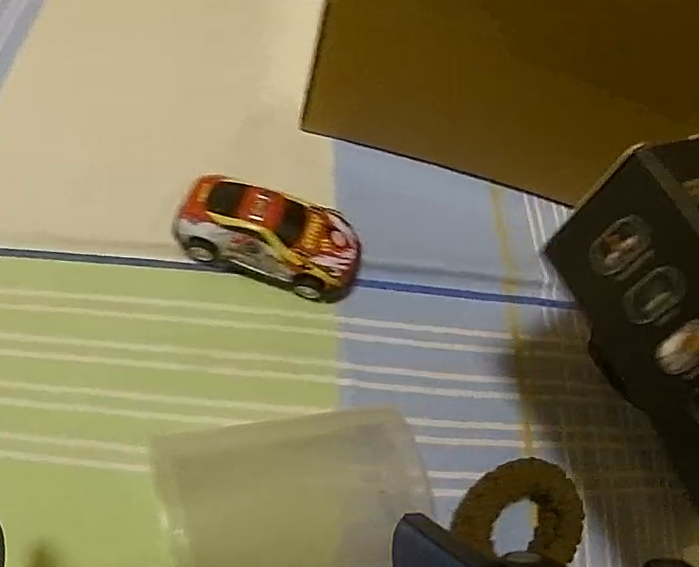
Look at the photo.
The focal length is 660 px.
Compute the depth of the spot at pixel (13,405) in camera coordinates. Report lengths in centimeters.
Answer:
Depth: 18.3 centimeters.
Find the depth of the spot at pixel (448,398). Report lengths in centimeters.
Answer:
22.3 centimeters from the camera.
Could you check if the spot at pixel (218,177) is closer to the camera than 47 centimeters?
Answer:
Yes
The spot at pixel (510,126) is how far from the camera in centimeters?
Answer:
Somewhere near 25.0 centimeters.
